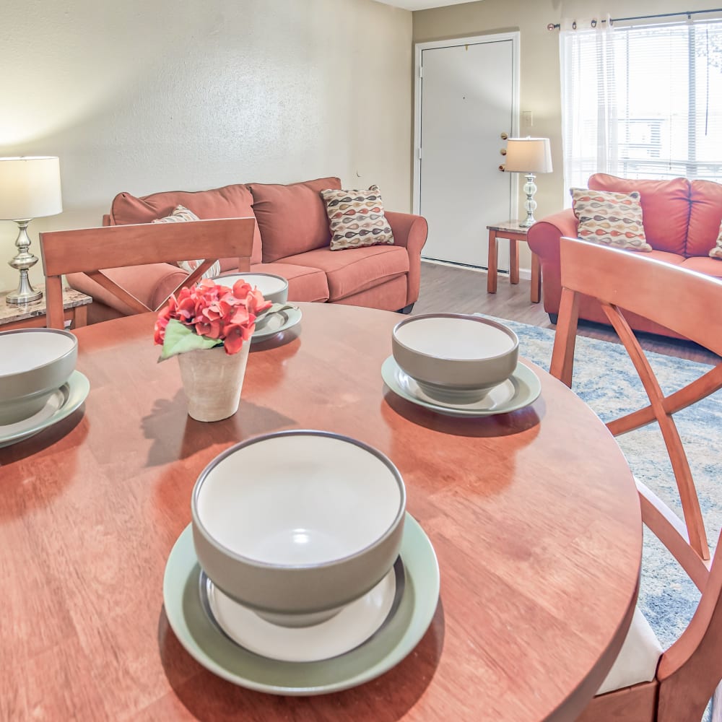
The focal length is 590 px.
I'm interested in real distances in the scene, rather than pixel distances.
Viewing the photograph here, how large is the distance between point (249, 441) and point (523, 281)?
4829 millimetres

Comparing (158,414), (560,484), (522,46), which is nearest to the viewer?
(560,484)

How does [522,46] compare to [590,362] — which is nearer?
[590,362]

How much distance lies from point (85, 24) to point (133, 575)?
3574 mm

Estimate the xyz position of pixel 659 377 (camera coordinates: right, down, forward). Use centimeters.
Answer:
(154, 9, 307)

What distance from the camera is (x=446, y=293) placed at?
4848mm

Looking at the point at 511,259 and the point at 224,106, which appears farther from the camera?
the point at 511,259

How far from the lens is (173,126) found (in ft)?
12.4

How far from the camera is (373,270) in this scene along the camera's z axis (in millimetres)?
3848

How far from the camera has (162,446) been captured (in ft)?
2.70

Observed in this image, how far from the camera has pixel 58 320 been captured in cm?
149

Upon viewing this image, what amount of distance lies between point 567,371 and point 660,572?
0.84m

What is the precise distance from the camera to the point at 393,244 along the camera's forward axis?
4180 millimetres

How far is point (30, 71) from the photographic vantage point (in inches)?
120

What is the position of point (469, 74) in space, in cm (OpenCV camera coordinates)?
(95, -252, 522)

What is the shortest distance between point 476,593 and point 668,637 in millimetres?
1219

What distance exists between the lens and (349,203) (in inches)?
164

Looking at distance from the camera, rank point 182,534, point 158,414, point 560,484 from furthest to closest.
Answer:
point 158,414
point 560,484
point 182,534

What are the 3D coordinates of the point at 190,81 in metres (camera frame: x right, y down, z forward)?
(-1.09, -1.79, 3.81)

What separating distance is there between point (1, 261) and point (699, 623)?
135 inches

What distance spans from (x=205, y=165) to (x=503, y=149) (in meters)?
2.59

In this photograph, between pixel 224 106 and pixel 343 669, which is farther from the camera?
pixel 224 106

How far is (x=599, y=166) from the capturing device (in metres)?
4.64
